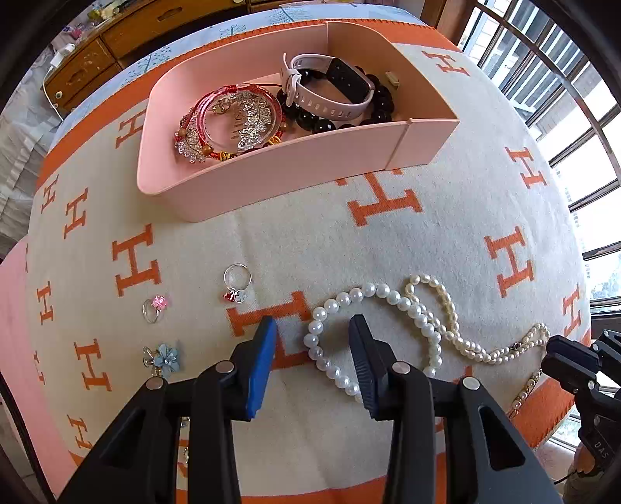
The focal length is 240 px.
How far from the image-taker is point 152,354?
0.126 metres

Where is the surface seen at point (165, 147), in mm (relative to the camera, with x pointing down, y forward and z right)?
(-80, 129, -99)

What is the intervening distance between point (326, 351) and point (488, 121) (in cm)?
24.9

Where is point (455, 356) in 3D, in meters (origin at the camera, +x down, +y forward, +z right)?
(0.058, 0.120, 0.092)

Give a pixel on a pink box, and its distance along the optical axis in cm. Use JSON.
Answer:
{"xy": [287, 171], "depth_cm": 11.6}

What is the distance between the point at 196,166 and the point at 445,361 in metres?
0.206

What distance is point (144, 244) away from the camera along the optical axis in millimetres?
138

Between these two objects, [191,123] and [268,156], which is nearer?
[268,156]

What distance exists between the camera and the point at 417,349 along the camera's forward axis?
122mm

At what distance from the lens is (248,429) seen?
0.117 metres

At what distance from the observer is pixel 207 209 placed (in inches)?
5.00

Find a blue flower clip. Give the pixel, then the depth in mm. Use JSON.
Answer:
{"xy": [165, 359], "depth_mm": 117}

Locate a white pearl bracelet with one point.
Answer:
(330, 341)

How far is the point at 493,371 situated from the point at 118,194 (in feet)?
1.047

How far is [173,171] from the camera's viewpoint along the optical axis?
13.7 cm

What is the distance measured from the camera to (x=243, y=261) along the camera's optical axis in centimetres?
13.4

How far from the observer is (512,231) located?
5.19 inches

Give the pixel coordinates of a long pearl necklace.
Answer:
(446, 310)

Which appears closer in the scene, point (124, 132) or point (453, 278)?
point (453, 278)

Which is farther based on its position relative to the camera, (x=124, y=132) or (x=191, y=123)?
(x=124, y=132)

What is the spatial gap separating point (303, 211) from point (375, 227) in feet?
0.141
